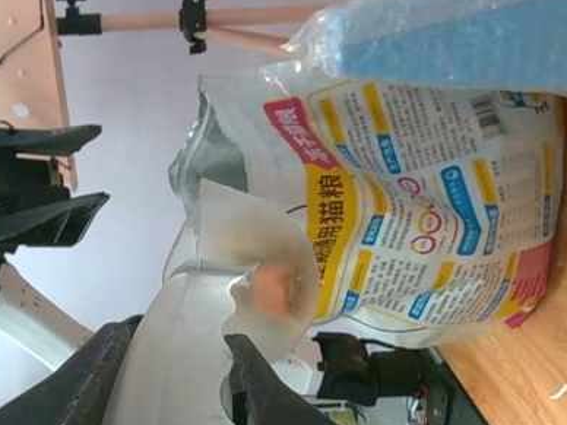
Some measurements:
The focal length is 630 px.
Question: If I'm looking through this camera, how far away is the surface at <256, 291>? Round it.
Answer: 17 cm

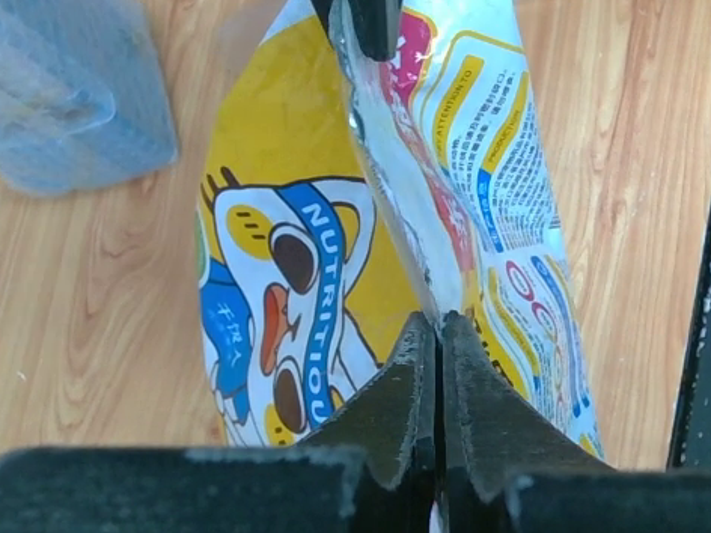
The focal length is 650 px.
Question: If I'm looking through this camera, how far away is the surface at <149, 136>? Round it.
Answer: 41 cm

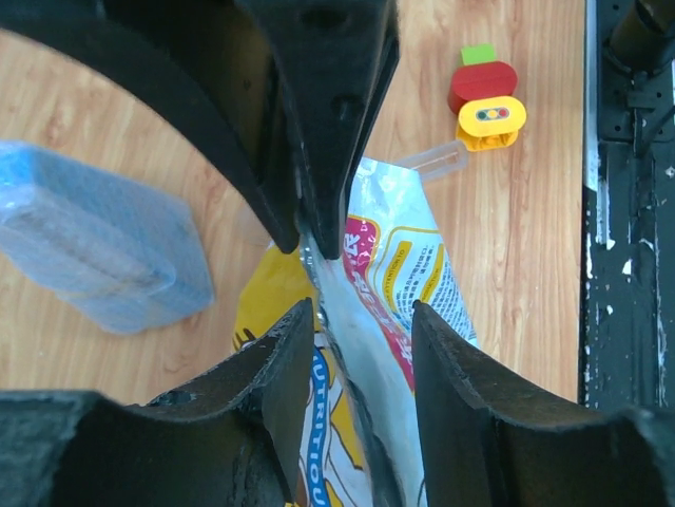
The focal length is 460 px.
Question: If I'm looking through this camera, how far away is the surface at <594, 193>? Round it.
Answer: 43 cm

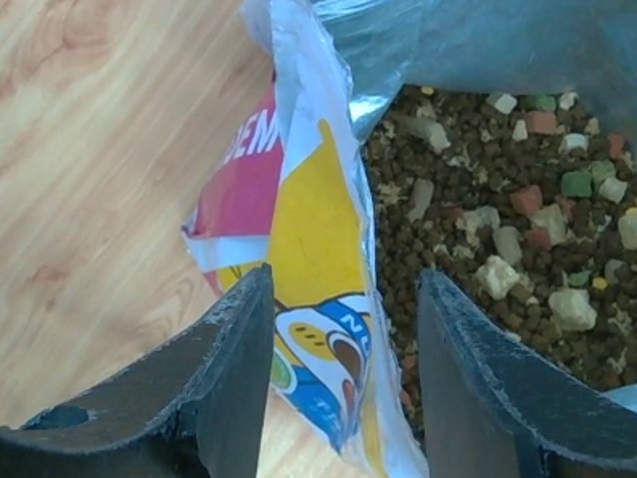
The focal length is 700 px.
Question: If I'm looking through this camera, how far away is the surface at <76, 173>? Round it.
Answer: 48 cm

